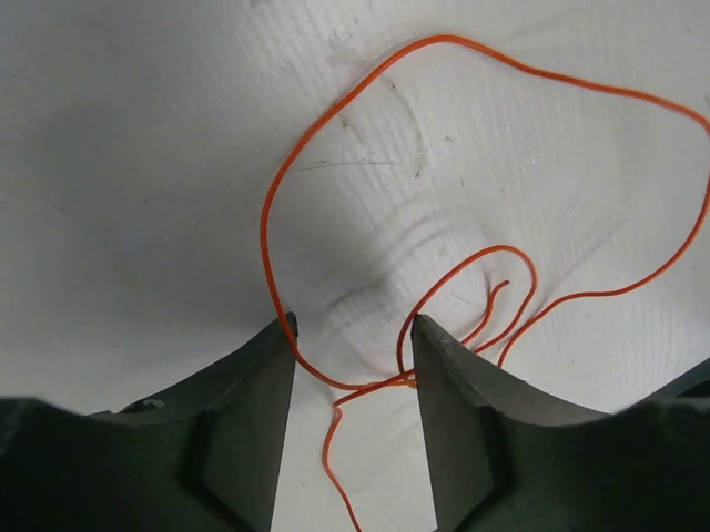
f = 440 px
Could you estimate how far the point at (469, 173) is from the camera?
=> 14.1 cm
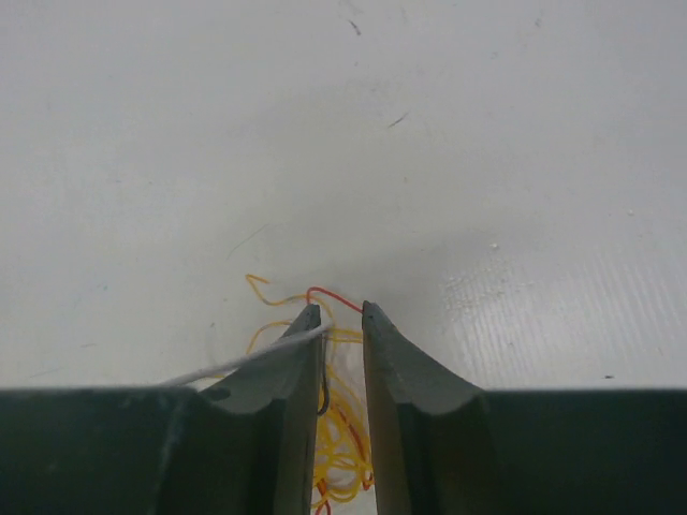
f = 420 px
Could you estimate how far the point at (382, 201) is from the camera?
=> 23.7 cm
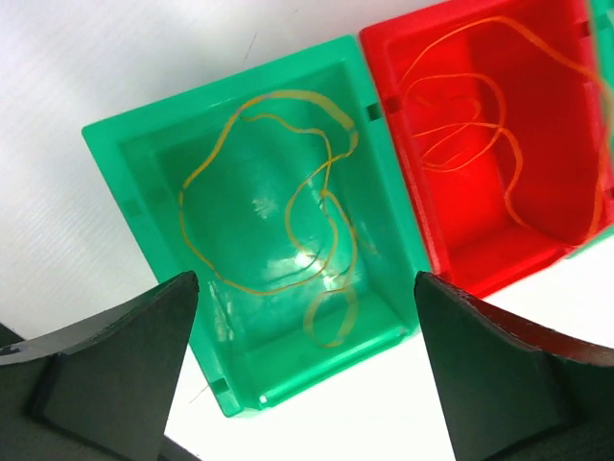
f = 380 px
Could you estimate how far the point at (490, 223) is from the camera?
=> 28.2 cm
